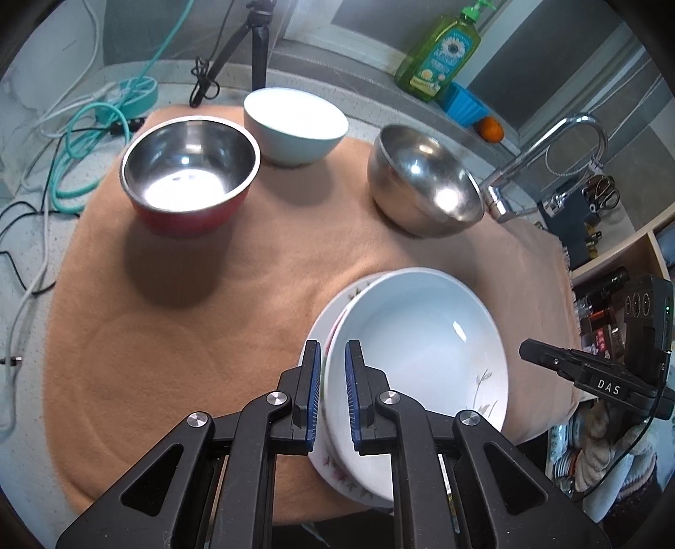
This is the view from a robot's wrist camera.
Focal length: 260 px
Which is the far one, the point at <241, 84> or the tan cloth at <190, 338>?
the point at <241, 84>
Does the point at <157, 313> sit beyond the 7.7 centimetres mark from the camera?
yes
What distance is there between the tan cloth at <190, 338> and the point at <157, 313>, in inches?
1.2 inches
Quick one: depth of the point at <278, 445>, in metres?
0.064 metres
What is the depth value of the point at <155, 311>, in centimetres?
15.5 centimetres
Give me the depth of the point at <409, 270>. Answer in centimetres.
18.3 centimetres
